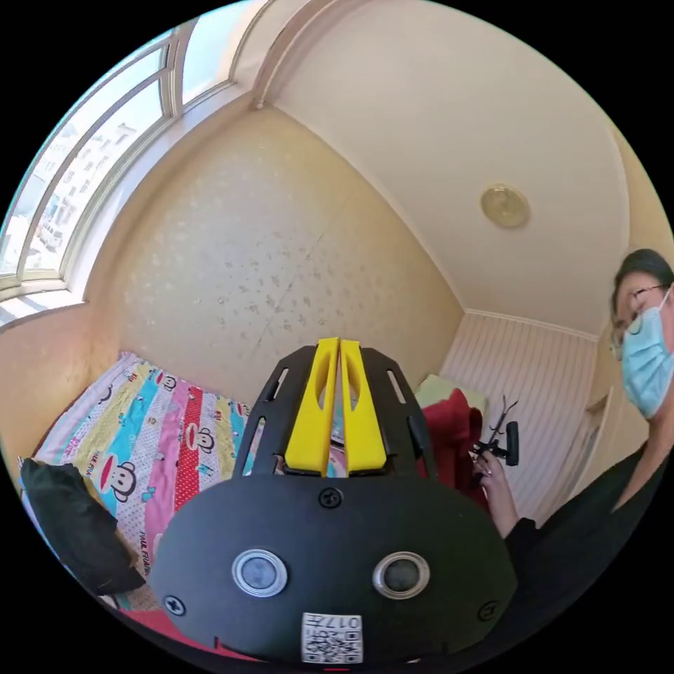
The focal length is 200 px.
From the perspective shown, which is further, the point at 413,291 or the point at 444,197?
the point at 413,291

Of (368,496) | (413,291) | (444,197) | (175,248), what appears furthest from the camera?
(413,291)

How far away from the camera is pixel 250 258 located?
1345mm

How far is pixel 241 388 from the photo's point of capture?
1.520 m

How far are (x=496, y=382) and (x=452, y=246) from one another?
1869 mm

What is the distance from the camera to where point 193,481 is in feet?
1.962

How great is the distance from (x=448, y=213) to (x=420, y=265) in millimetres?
764

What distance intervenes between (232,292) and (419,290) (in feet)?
6.756

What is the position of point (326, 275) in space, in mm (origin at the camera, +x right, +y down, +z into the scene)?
(-108, -598, 1681)

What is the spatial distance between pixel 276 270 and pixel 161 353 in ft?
3.693

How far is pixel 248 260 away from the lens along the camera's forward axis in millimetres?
1344

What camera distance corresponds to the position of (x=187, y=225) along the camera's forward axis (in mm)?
1036

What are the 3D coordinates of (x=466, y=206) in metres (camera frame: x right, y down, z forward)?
(1.191, -1.283, 1.349)

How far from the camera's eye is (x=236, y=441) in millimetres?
1061

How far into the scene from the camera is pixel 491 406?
2065 mm

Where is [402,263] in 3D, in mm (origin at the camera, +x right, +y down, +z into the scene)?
(720, -905, 2072)

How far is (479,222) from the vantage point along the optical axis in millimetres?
1423

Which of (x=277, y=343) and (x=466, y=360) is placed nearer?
(x=277, y=343)

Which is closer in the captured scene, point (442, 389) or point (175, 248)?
point (175, 248)

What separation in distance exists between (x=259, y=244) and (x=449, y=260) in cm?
222.6

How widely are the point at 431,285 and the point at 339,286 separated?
1.395 meters

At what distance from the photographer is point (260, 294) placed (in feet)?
4.756

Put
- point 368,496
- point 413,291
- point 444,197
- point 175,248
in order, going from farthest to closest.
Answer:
point 413,291
point 444,197
point 175,248
point 368,496
